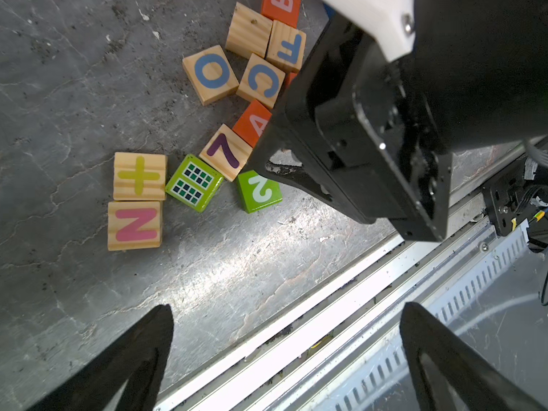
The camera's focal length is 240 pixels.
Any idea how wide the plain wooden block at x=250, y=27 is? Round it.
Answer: 3 centimetres.
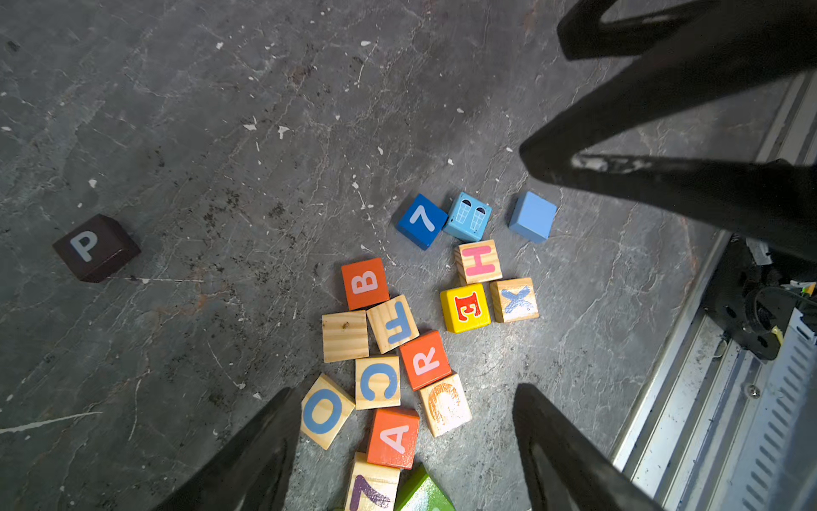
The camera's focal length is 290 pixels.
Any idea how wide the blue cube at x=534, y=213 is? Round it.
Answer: 3 centimetres.
